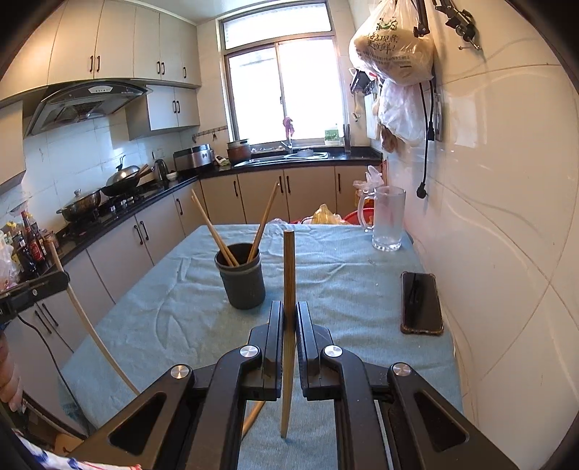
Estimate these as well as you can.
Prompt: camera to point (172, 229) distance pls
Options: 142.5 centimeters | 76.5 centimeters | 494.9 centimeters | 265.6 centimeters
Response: 142.5 centimeters

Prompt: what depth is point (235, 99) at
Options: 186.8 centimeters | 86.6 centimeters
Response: 186.8 centimeters

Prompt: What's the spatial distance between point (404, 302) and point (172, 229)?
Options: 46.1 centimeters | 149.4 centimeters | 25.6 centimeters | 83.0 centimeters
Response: 149.4 centimeters

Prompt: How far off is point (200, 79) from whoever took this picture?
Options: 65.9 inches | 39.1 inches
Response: 65.9 inches

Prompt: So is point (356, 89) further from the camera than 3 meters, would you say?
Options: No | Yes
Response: No

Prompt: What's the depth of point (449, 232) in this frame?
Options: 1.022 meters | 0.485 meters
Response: 0.485 meters

